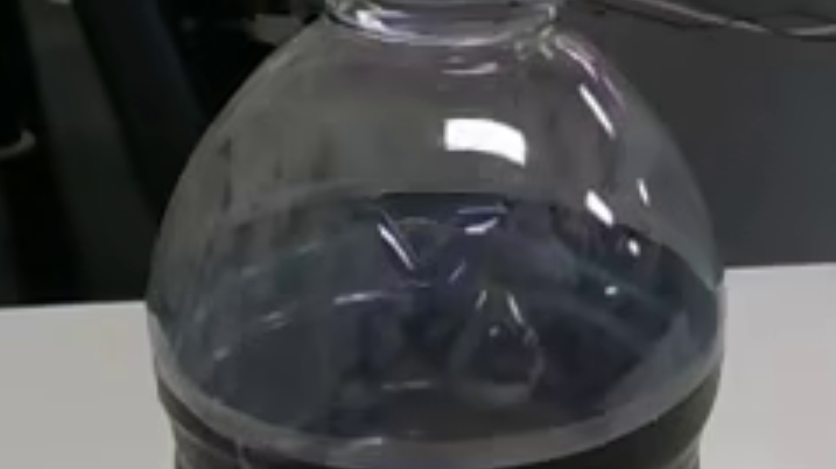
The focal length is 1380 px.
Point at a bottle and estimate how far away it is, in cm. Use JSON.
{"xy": [435, 358], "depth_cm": 13.6}
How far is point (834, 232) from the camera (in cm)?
245.6
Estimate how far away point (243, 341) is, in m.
0.14
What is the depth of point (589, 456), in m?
0.14
